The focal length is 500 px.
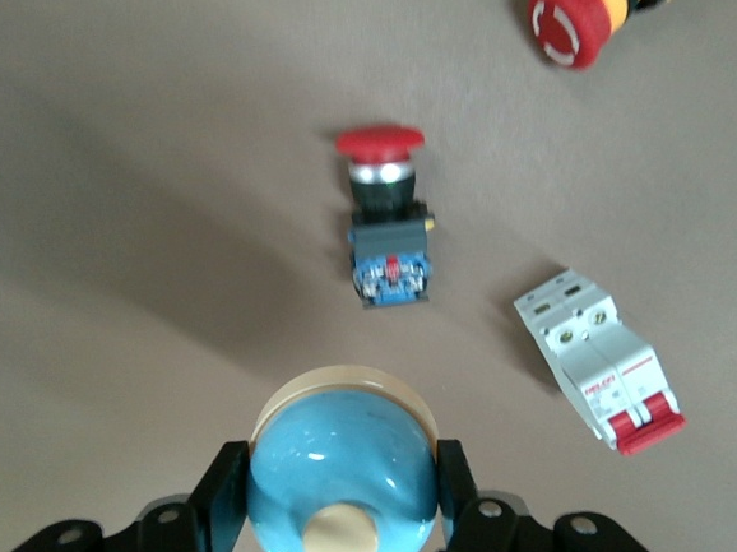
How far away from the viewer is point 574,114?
23.4 centimetres

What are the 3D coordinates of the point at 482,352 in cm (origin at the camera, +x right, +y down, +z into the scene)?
(6.4, 4.3, 27.7)

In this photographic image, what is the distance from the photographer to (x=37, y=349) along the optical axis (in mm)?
253

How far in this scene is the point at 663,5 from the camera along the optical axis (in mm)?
221

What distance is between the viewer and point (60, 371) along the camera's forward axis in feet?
0.848

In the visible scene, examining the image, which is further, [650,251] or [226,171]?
[650,251]

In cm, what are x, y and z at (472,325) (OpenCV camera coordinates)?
(5.7, 2.7, 27.1)

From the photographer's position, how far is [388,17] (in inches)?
8.36

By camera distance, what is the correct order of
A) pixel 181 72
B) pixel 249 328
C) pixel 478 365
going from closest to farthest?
pixel 181 72 < pixel 249 328 < pixel 478 365

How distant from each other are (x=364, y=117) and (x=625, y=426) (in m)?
0.184

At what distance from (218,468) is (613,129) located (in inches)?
8.98

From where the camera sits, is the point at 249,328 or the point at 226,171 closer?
the point at 226,171

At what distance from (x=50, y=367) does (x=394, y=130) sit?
0.214 m

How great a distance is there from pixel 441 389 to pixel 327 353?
0.070 metres

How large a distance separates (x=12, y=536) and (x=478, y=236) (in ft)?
1.068

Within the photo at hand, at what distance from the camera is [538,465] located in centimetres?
31.1

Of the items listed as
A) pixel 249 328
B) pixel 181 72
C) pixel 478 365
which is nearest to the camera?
pixel 181 72

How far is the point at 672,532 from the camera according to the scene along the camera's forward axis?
345mm

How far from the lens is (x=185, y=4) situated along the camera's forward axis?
204 mm

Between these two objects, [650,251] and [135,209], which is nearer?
[135,209]

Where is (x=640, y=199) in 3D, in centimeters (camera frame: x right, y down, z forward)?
(14.1, -3.9, 25.2)

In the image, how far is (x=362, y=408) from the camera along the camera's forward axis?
0.139 meters
